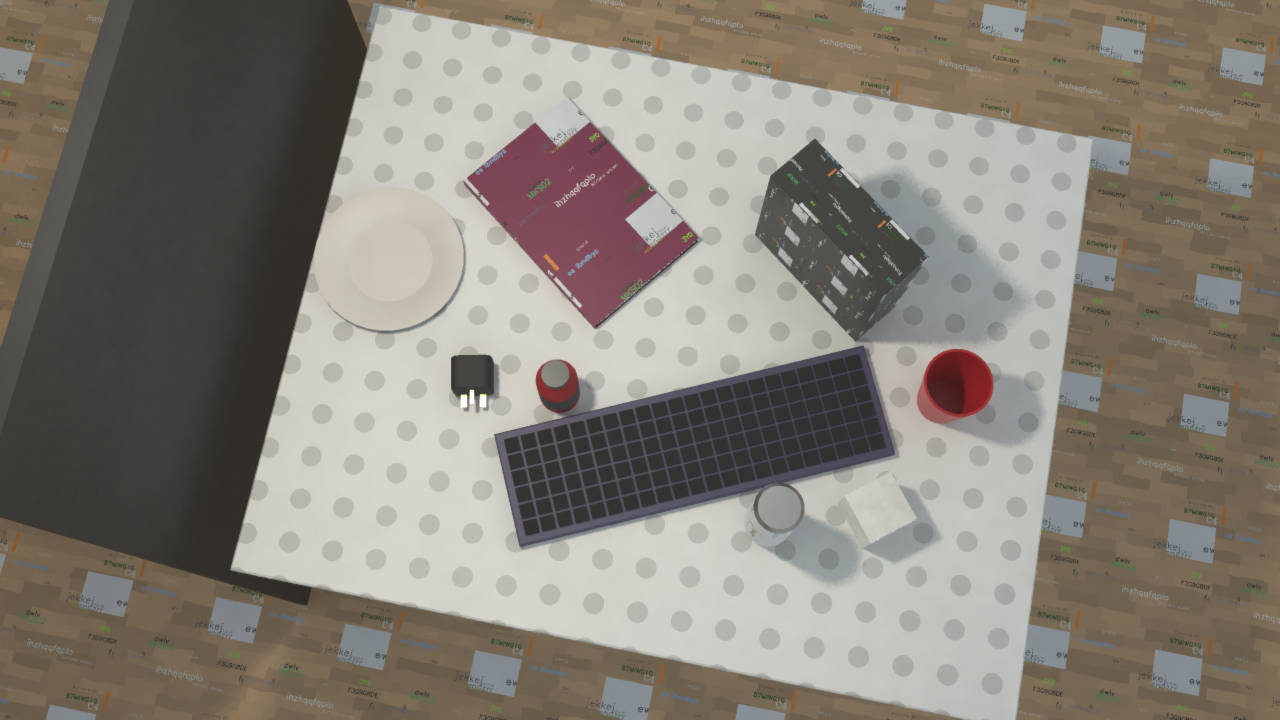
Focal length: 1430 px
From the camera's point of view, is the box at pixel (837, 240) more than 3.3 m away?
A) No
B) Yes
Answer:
A
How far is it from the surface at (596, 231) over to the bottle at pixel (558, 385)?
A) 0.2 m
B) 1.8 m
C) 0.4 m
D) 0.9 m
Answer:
A
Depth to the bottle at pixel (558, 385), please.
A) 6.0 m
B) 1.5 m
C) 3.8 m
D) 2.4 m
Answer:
B
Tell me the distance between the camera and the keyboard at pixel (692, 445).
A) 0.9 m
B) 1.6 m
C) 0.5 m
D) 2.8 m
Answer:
B
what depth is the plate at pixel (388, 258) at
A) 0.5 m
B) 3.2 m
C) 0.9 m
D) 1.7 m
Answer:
D
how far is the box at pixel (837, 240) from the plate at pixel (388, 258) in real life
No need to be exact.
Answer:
0.5 m
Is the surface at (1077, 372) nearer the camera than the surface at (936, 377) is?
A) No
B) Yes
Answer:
A
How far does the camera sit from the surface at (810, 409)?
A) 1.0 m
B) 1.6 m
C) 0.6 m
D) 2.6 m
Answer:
B
